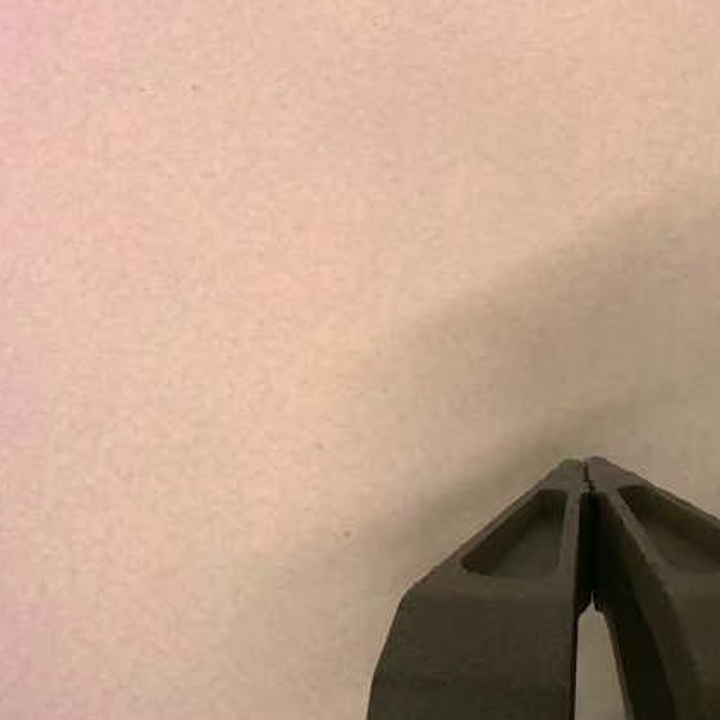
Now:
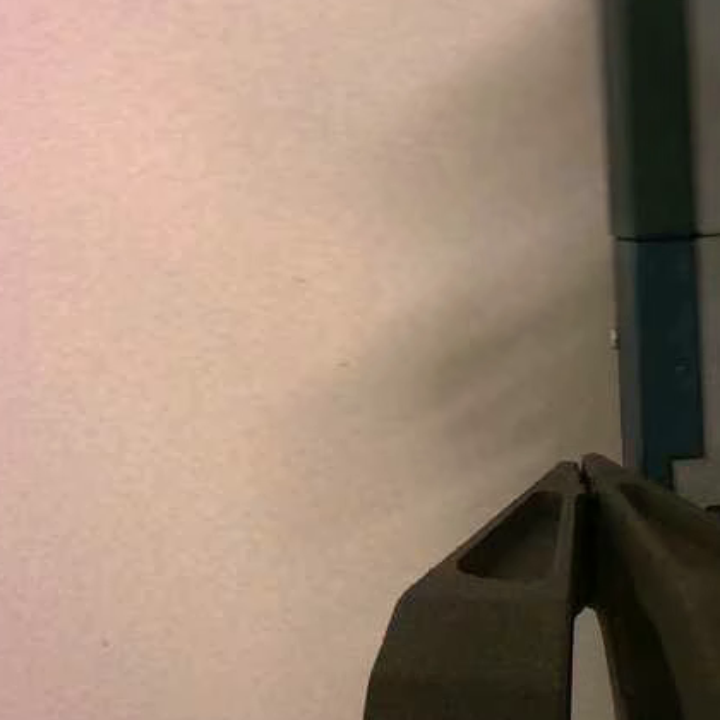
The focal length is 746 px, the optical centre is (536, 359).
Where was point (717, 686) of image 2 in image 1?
on the gripper
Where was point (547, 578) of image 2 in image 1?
on the gripper
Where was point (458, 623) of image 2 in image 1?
on the gripper
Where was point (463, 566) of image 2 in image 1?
on the gripper
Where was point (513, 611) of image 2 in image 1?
on the gripper
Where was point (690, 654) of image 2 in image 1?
on the gripper
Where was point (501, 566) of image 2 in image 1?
on the gripper
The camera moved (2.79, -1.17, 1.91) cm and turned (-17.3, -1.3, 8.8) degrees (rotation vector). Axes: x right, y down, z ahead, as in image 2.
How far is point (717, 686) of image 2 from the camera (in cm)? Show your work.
In image 1: it moves with the camera, so can't triangulate
Estimated depth ≈ 7.0 cm
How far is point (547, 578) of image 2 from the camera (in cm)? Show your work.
In image 1: it moves with the camera, so can't triangulate
Estimated depth ≈ 8.9 cm
